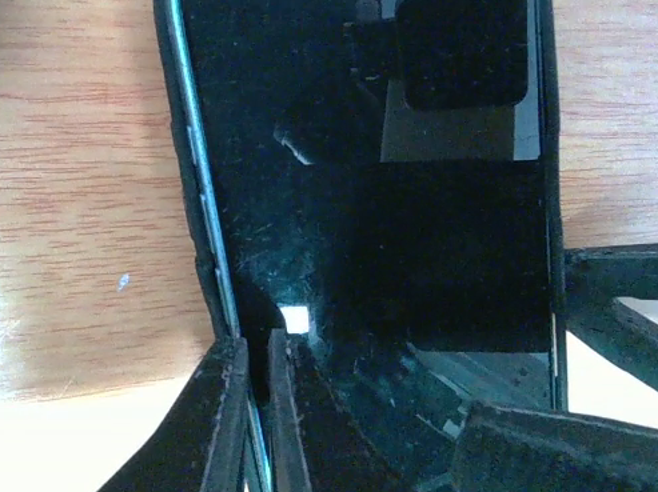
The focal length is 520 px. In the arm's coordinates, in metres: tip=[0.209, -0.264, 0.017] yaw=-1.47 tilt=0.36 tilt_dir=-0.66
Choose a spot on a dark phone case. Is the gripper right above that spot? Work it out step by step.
Dark phone case: pixel (204, 263)
Going straight down, the gripper lands at: (256, 357)
Gap right in the image ≈ -0.009 m
Gap up in the image ≈ 0.019 m
Image right, in the arm's axes = (cos(yaw), sin(yaw)) = (cos(-1.47), sin(-1.47)) = (0.101, -0.995)
Image up, in the arm's axes = (-sin(yaw), cos(yaw)) = (0.995, 0.101)
Move = gap right × image right + gap up × image up = -0.009 × (0.101, -0.995) + 0.019 × (0.995, 0.101) = (0.018, 0.011) m
Target = tip + move = (0.209, -0.264) + (0.018, 0.011) = (0.227, -0.253) m
Length of the move = √(0.018² + 0.011²) = 0.021 m
Lined up (within 0.02 m)? 0.021 ≥ 0.02, so no
